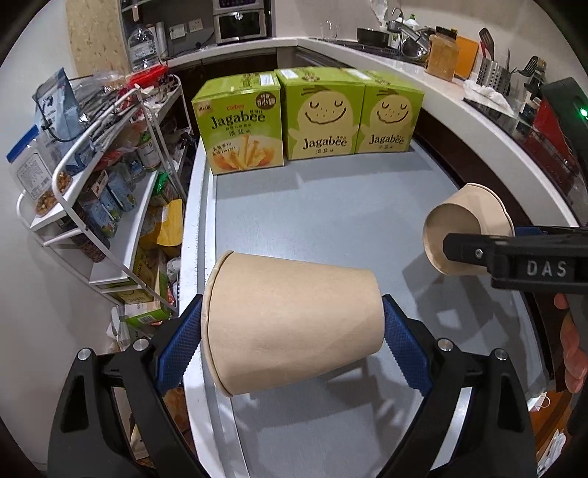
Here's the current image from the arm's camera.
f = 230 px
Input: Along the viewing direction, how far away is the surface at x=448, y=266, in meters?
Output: The surface at x=448, y=266 sits about 0.134 meters away.
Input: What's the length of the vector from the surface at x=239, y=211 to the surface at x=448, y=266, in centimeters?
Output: roughly 21.9 centimeters
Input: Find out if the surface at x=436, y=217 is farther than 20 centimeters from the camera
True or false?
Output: False.
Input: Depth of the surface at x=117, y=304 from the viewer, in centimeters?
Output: Looks like 54.5 centimeters.
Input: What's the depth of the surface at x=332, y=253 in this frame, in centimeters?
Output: 21.9 centimeters or so.
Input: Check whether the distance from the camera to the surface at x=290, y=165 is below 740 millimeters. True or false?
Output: True.
